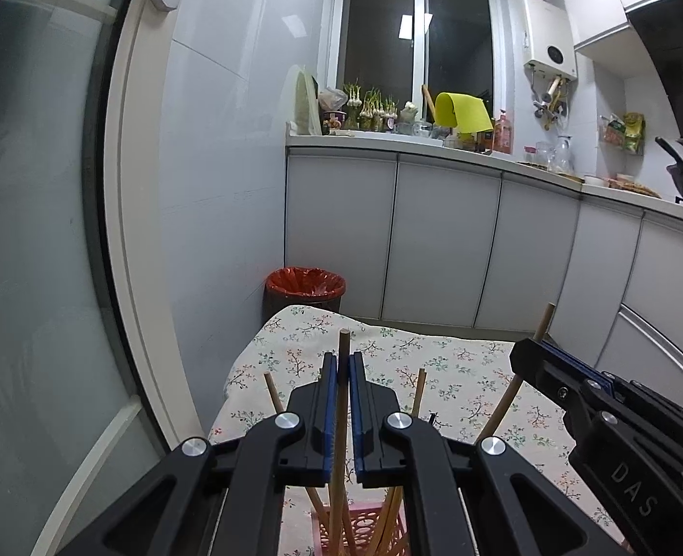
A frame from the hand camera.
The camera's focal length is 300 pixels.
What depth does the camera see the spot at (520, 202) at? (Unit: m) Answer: approximately 0.970 m
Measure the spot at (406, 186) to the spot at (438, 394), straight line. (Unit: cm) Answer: approximately 75.8 cm
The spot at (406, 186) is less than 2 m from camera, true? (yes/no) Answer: yes
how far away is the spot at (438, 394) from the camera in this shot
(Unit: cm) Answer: approximately 46.1 cm
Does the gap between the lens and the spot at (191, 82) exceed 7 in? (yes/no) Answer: yes
